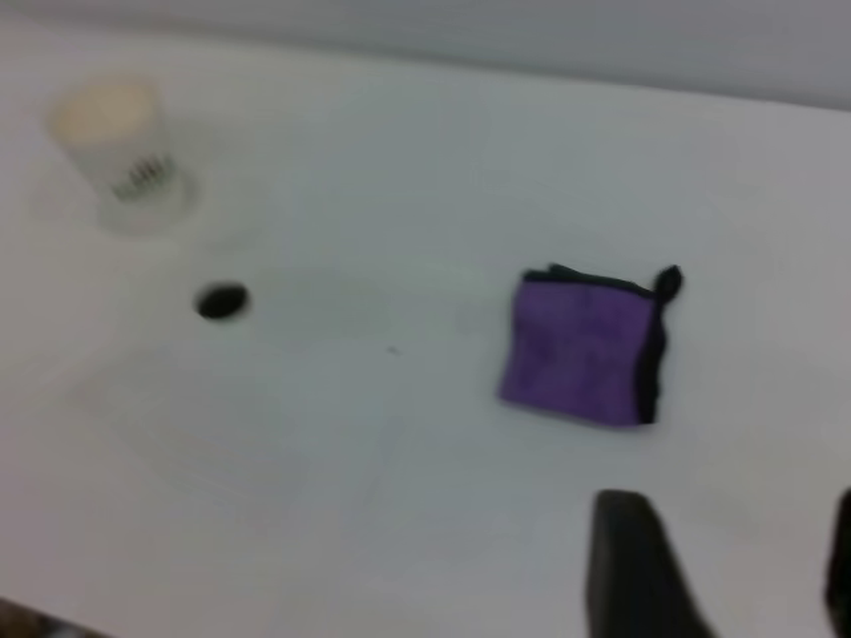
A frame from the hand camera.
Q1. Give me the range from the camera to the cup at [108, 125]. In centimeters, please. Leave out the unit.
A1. 67.5

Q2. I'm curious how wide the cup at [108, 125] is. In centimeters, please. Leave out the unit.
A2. 7.5

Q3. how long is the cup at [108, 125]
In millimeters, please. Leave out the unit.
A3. 125

